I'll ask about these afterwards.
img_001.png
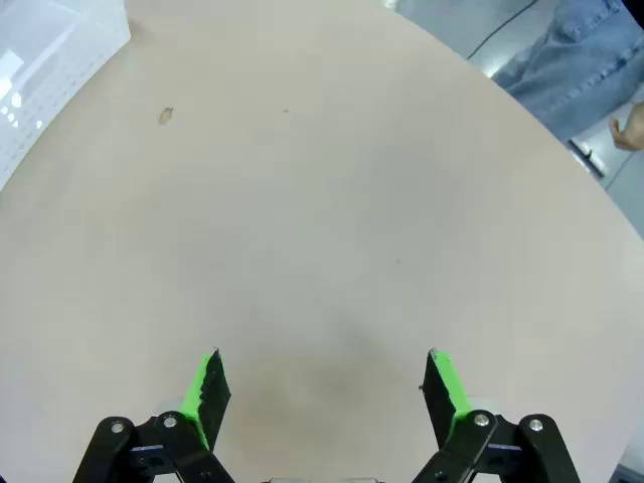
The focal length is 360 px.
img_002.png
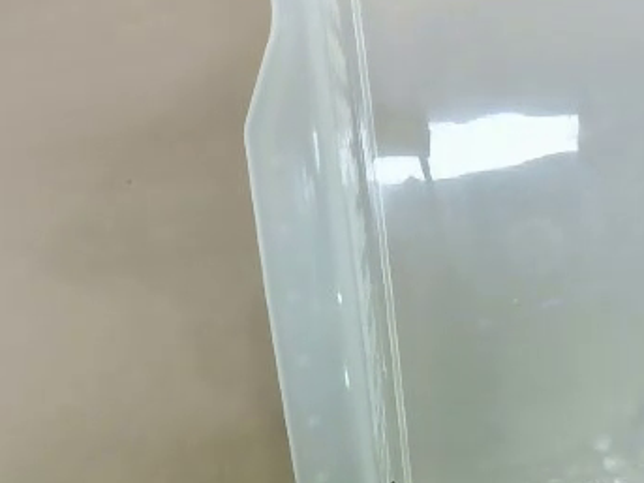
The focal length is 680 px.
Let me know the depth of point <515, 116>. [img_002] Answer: 0.176 m
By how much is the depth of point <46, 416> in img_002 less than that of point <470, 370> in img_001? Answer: 0.051 m
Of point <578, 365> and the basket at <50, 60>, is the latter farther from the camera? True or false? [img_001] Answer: False
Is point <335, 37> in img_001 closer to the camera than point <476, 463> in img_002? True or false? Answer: False
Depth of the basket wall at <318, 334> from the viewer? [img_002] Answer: 0.099 m
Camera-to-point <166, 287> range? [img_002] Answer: 0.199 m
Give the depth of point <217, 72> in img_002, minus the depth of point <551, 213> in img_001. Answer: -0.109 m
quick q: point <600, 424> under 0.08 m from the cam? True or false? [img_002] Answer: False
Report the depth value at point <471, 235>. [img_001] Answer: 0.279 m
